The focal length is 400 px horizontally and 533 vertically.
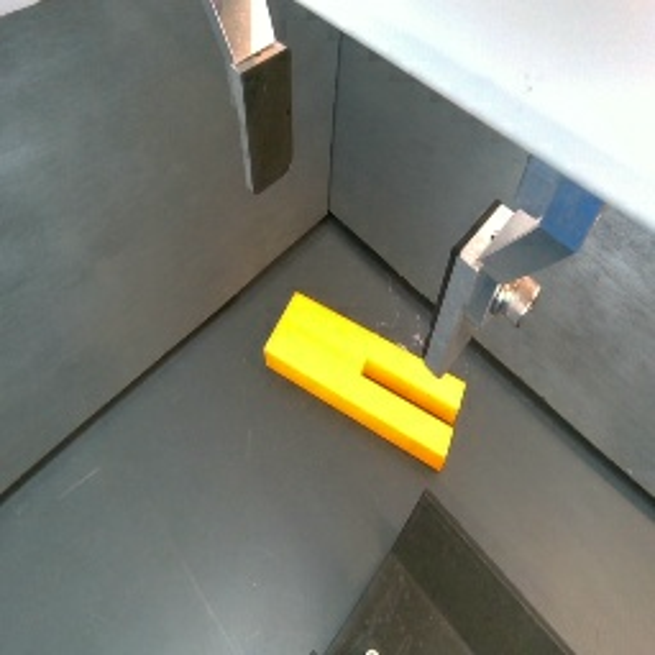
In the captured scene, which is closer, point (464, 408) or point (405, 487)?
point (405, 487)

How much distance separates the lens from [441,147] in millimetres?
353

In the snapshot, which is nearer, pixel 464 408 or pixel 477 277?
pixel 477 277

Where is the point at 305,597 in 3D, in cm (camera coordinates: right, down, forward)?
(-0.9, 12.8, 25.5)

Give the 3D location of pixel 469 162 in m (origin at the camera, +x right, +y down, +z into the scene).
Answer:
(0.128, -0.108, 0.341)

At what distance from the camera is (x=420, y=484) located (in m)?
0.29

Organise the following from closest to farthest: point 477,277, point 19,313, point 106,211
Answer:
point 477,277 < point 19,313 < point 106,211

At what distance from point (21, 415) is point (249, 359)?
0.16 meters

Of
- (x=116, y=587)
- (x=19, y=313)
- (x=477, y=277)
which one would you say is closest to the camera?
(x=477, y=277)

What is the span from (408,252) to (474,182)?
7.0cm

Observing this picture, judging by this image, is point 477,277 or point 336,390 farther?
point 336,390

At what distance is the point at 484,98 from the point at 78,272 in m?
0.31

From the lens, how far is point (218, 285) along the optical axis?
0.35m

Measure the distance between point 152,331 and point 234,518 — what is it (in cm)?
13.2

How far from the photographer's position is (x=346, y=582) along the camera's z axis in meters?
0.26

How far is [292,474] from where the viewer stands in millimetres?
292

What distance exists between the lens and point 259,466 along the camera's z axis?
0.29m

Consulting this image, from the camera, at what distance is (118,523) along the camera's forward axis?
0.28m

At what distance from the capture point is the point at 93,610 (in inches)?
9.88

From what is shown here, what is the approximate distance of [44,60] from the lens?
28.0 cm

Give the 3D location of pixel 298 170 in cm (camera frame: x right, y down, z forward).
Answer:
(-2.1, -11.6, 38.7)

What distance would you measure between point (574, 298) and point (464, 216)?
97 mm

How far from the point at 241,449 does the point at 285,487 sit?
0.04 m
